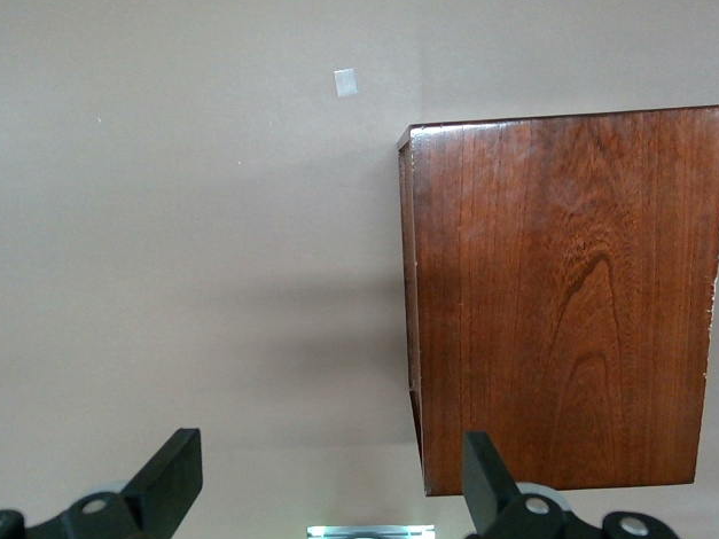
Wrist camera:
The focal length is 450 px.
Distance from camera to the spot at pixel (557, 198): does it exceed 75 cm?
No.
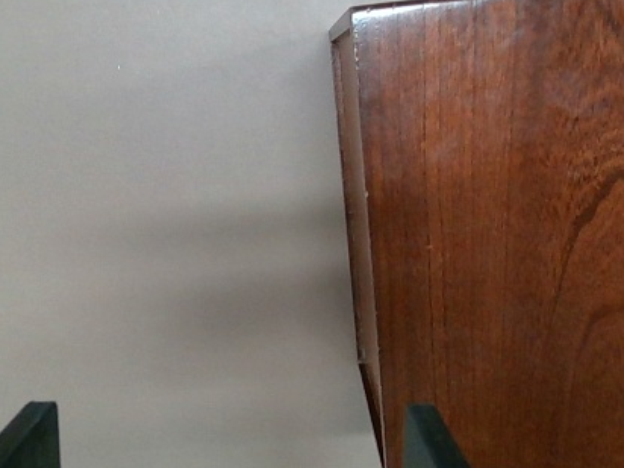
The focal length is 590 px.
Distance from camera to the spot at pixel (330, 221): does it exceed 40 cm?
Yes.
